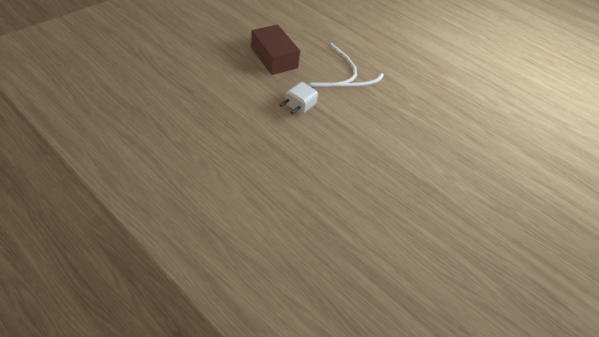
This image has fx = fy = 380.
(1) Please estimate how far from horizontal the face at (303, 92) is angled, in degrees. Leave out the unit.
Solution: 1
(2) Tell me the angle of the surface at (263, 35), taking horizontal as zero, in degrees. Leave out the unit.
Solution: 1
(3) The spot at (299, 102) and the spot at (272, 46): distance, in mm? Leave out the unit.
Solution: 108
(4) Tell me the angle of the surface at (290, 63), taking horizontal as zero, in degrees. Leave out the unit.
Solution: 90
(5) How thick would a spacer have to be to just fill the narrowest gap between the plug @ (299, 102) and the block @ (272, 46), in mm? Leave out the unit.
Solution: 50
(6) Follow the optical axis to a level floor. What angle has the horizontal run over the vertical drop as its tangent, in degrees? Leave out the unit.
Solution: 38
